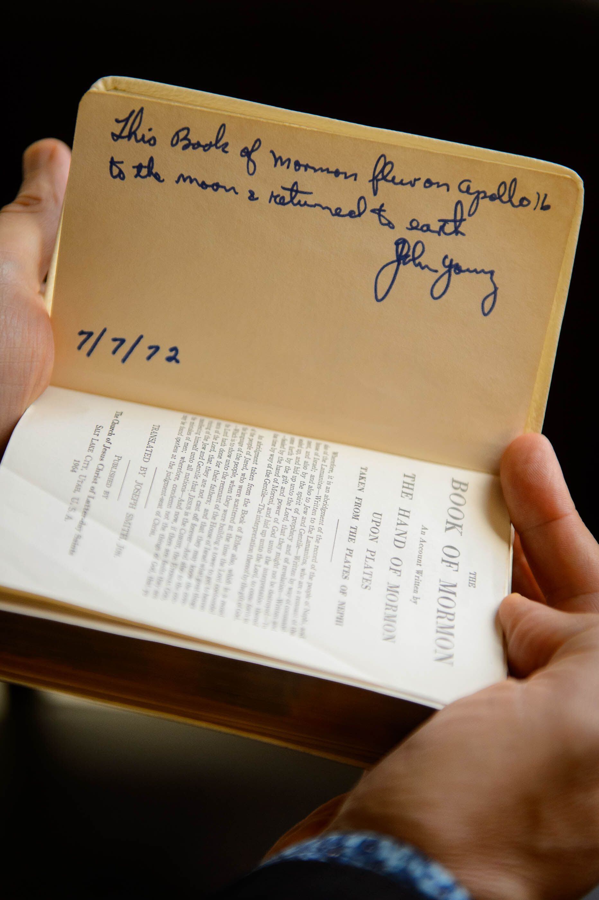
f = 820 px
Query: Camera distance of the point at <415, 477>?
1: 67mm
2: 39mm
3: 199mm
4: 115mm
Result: 3
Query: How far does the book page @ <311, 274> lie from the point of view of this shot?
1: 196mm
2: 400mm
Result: 1
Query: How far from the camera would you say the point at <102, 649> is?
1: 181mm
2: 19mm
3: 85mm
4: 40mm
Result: 1
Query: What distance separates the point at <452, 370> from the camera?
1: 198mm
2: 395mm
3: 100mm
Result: 1
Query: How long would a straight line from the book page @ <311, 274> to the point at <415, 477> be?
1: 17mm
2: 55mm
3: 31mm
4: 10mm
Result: 2
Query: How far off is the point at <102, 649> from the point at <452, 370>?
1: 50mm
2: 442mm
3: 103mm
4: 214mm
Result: 3
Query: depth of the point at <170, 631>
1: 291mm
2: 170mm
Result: 2
